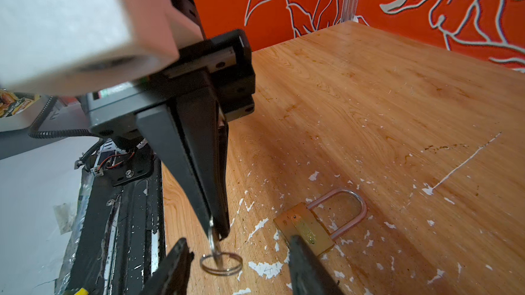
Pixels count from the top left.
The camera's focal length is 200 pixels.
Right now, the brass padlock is 175 mm from the gripper tips.
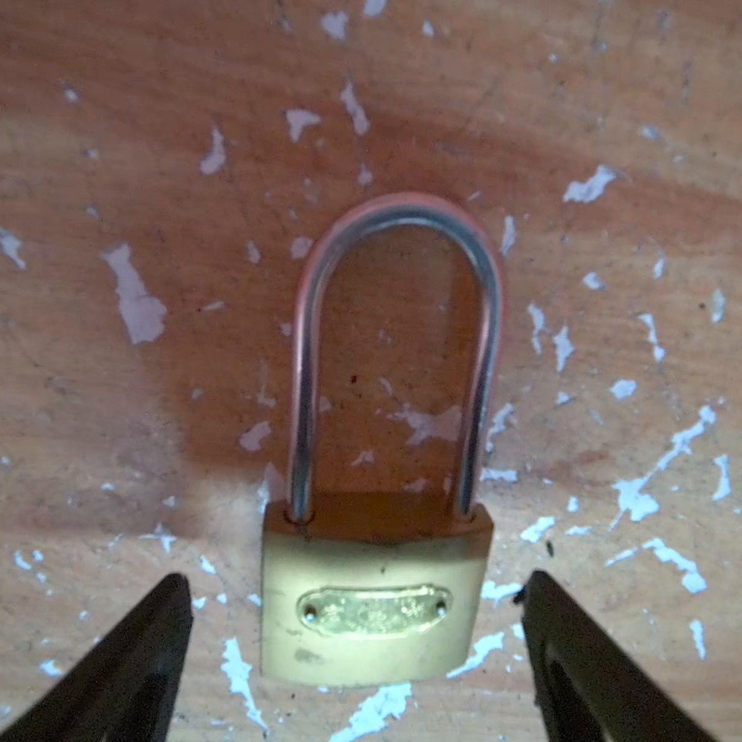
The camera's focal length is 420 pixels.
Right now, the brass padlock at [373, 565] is 8 mm from the gripper tips.
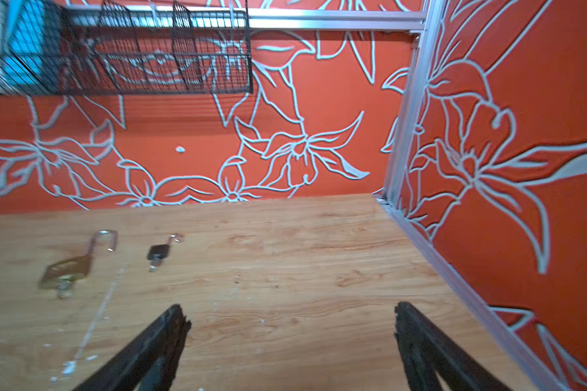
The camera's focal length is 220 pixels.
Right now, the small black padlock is 419 mm from the gripper tips.
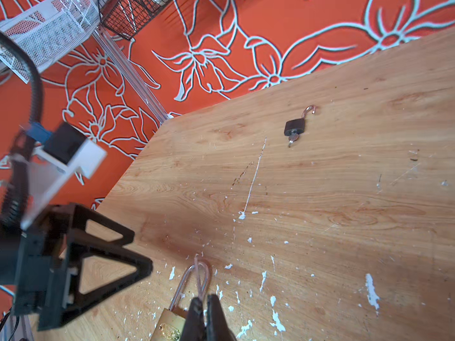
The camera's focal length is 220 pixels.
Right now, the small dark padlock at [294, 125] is 362 mm from the gripper tips.
